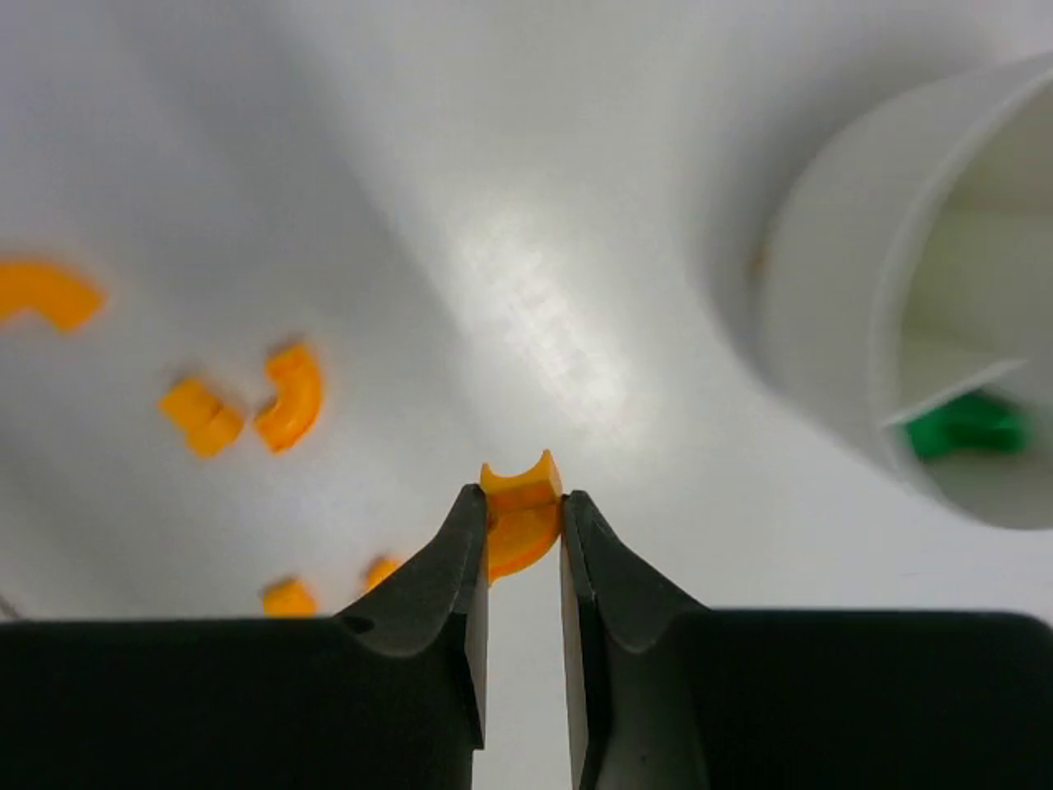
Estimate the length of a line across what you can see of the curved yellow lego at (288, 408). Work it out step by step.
Real size ≈ 4.2 cm
Opposite edges: (278, 451), (303, 345)
Size in the image = √((303 - 278)² + (451 - 345)²) = 109 px
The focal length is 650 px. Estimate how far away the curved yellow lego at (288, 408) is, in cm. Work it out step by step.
Depth = focal length × real size / size in the image = 650 × 4.2 / 109 = 25.0 cm
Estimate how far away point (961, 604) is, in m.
0.348
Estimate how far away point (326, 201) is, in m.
0.229
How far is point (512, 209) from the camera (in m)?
0.241
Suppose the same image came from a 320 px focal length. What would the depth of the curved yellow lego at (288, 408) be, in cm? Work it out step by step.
Depth = focal length × real size / size in the image = 320 × 4.2 / 109 = 12.3 cm
